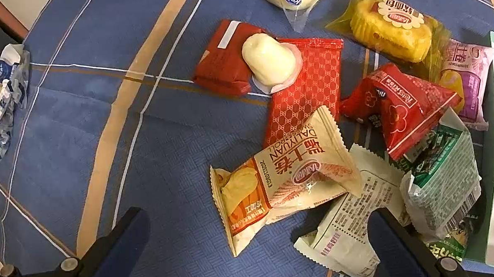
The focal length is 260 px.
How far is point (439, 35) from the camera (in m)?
0.179
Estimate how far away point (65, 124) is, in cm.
24.5
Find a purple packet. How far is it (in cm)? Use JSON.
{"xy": [467, 80], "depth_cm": 14.9}
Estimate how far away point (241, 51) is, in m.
0.205
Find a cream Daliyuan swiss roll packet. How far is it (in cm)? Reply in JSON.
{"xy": [284, 179], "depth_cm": 15.0}
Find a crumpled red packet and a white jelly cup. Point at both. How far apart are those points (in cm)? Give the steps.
Crumpled red packet: at (405, 109), depth: about 14.3 cm
White jelly cup: at (269, 59), depth: about 18.8 cm
Gap across the image: about 9.4 cm
Depth gap = 18.8 - 14.3 = 4.5 cm
Total distance = sqrt(gap across the image^2 + depth gap^2) = sqrt(9.4^2 + 4.5^2) = 10.4 cm
